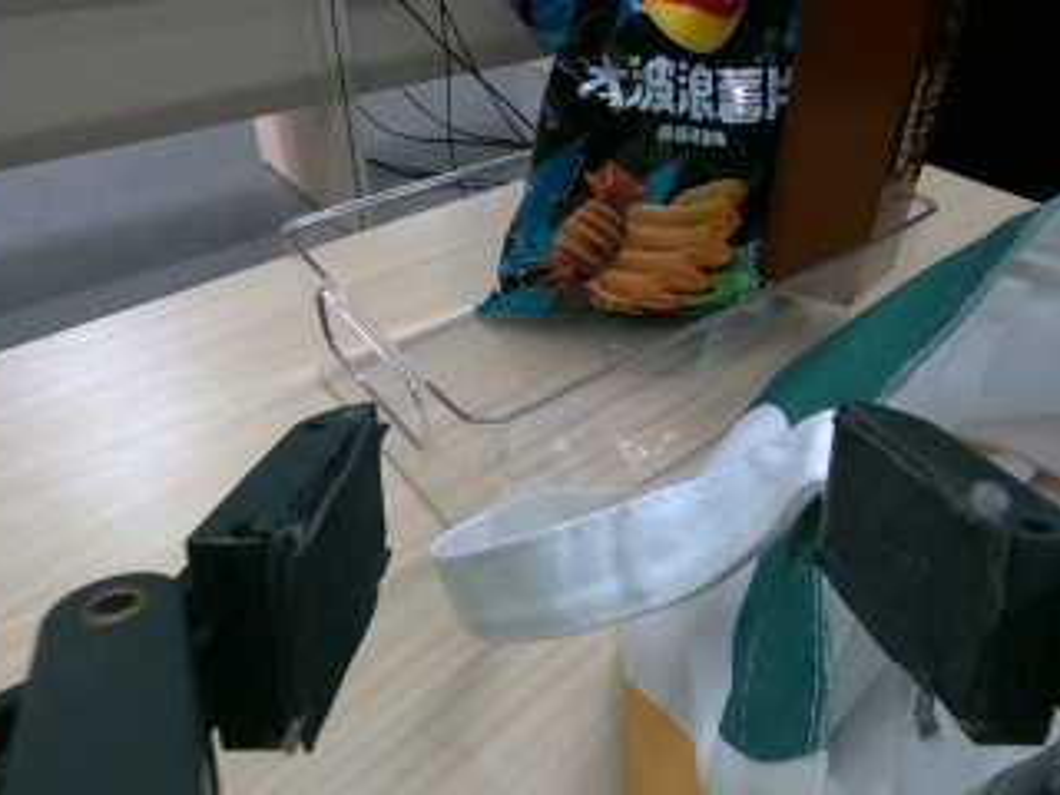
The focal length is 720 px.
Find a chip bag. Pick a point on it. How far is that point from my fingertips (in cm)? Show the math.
Where the fingertips would meet: at (610, 445), depth ~ 11.4 cm
Chip bag: at (650, 157), depth ~ 30.1 cm
Ahead = object depth - fingertip depth = 30.1 - 11.4 = 18.7 cm
Right of the fingertips ~ 3.3 cm
Down from the fingertips ~ -10.8 cm
Total distance = sqrt(ahead**2 + right**2 + down**2) = sqrt(18.7**2 + 3.3**2 + (-10.8)**2) = 21.8 cm
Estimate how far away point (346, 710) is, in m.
0.224
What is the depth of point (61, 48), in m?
1.177
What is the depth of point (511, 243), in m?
0.343
